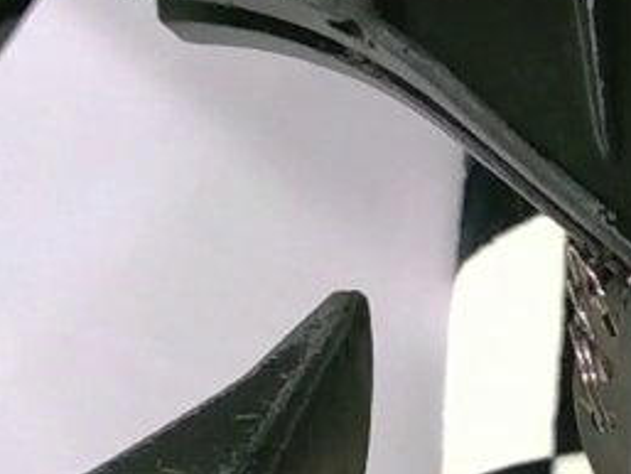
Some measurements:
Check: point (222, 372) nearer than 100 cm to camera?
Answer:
Yep
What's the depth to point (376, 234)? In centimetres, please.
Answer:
86.5 cm
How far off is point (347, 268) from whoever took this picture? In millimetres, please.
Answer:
852 mm
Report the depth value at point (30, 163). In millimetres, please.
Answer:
865 mm
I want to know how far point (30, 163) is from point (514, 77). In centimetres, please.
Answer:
74.1 cm
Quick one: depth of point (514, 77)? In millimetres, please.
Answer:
167 mm
